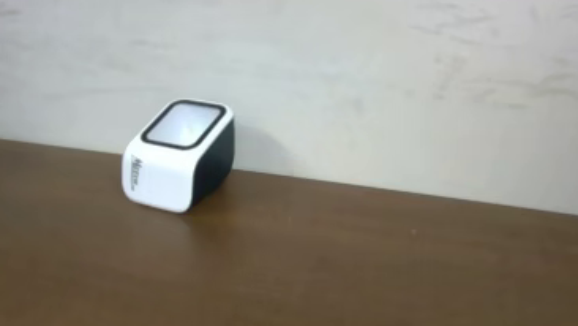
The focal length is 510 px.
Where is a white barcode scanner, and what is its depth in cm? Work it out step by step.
Position in the image: (180, 154)
Edge pixels: (123, 155), (232, 155)
Size in the image = 232 − 123 = 109 px
Physical size ≈ 12.3 cm
Depth = focal length × physical size ÷ size in the image = 510 × 12.3 ÷ 109 = 57.6 cm
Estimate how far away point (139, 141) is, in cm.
55.2
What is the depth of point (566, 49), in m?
0.508
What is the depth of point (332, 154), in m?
0.622
